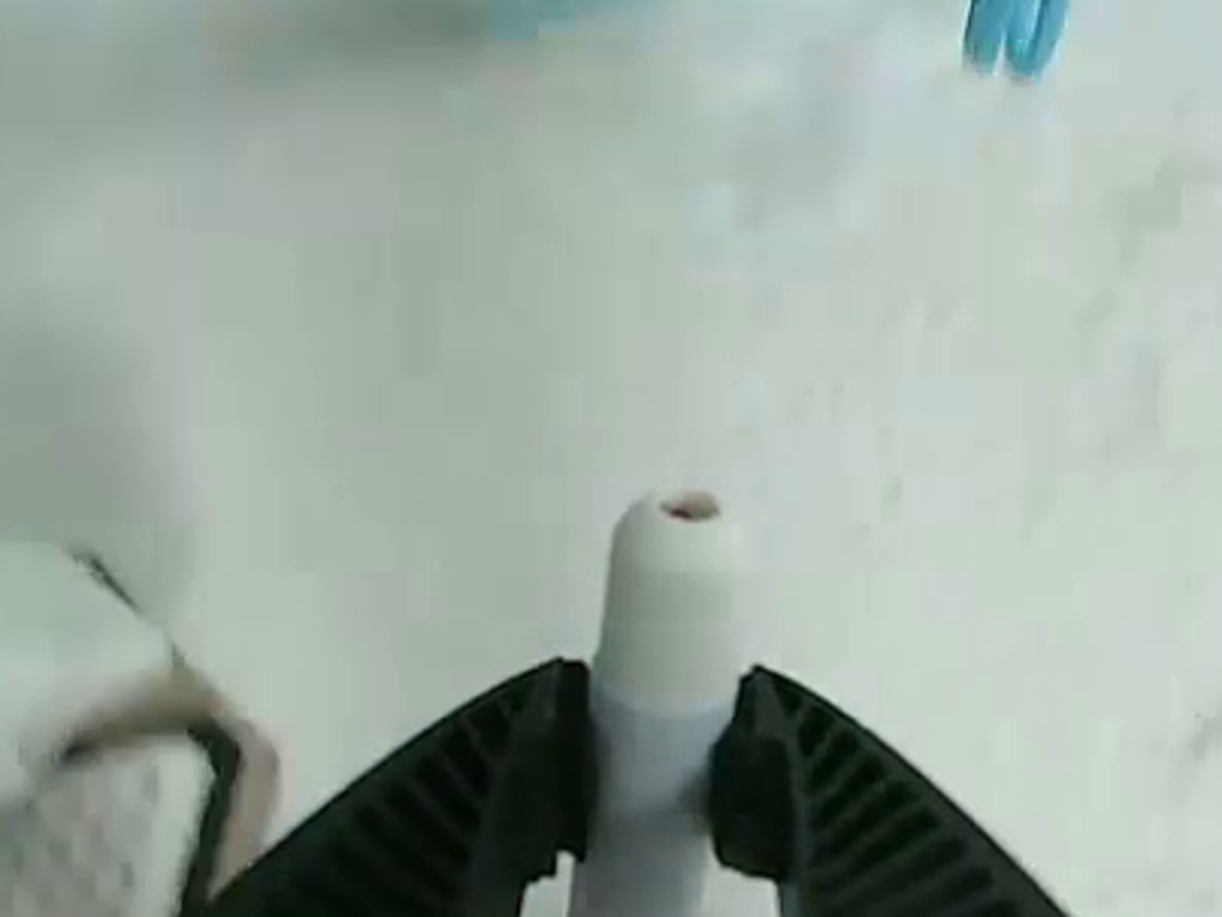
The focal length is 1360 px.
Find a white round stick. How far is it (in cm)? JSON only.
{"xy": [673, 658], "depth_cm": 12.7}
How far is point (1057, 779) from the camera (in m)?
0.290
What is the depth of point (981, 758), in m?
0.291
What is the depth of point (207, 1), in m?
0.324
